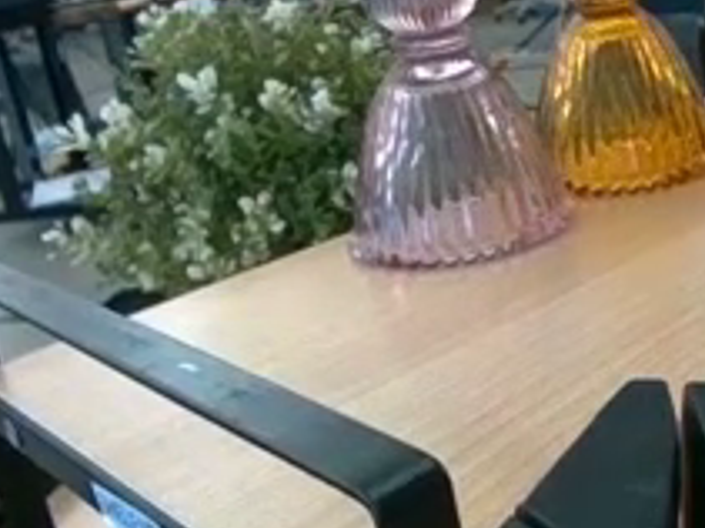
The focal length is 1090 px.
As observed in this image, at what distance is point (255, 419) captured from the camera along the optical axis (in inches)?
6.67

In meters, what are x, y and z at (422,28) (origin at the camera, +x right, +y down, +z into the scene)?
(0.019, -0.063, 0.288)

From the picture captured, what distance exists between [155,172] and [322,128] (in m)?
0.076

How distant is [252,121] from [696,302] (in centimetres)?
24.8

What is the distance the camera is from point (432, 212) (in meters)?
0.302

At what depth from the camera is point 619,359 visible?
9.13 inches

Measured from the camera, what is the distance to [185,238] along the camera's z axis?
0.463 metres

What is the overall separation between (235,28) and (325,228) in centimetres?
9.8

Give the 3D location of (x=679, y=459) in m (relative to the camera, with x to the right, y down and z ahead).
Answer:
(0.027, 0.017, 0.088)

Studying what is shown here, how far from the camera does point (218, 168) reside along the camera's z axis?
455mm

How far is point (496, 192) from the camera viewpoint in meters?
0.302

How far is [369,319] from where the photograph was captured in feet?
0.949

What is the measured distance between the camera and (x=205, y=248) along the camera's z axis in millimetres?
458

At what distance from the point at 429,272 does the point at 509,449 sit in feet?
0.350

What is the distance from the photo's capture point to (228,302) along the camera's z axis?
322 mm

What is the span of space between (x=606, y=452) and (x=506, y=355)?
0.167 meters

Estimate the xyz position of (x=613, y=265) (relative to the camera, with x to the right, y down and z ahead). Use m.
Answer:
(0.070, 0.001, 0.284)
